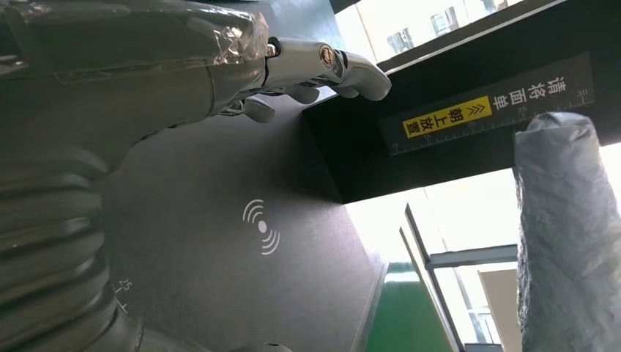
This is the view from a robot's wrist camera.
From the camera, how far is point (587, 109)?
=> 30.0 cm
